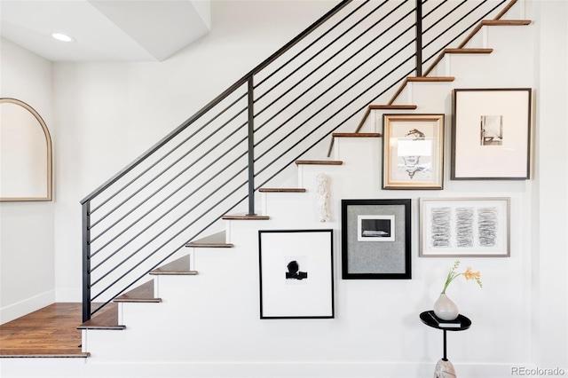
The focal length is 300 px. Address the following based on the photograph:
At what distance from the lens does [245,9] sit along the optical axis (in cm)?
295

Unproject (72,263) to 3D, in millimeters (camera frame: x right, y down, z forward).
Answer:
(-2168, 768, 3029)

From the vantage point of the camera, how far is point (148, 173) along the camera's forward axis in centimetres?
298

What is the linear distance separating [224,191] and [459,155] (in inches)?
80.3

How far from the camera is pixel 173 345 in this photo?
206 centimetres

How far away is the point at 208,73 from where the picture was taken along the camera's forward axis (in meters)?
2.95

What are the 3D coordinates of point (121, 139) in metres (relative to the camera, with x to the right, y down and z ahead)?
(-1.65, -0.50, 3.00)

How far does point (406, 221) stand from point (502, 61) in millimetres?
1267

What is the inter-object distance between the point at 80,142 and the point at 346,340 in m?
3.08

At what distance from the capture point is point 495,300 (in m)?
2.04

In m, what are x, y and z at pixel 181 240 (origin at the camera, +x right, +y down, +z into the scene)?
(-1.03, 0.52, 2.98)

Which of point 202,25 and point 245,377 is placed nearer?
point 245,377

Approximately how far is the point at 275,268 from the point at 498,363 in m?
1.68

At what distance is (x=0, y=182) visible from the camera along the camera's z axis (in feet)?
8.23

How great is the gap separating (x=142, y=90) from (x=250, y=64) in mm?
1122

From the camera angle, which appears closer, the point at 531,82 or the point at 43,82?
the point at 531,82

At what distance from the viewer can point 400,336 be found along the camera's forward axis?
2057 mm

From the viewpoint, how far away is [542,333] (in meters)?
1.99

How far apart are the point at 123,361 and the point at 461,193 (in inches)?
103

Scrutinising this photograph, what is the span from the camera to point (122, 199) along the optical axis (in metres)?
3.00

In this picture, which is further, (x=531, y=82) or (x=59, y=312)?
(x=59, y=312)
